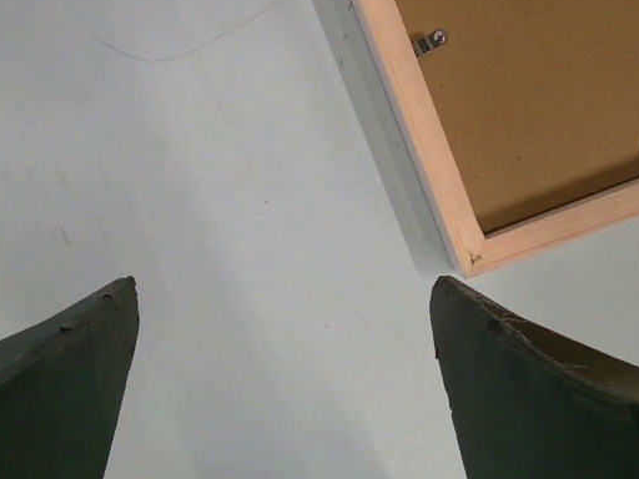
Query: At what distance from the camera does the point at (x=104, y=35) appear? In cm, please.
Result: I'd say 26.6 centimetres.
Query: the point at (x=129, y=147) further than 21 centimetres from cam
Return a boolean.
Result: True
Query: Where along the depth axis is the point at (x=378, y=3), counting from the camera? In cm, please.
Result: Roughly 25.5 centimetres from the viewpoint.
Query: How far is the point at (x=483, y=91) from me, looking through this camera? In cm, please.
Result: The camera is 26.0 centimetres from the point at (x=483, y=91).
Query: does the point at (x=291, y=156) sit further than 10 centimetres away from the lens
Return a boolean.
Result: True
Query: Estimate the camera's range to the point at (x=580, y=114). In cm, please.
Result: Roughly 26.2 centimetres from the viewpoint.
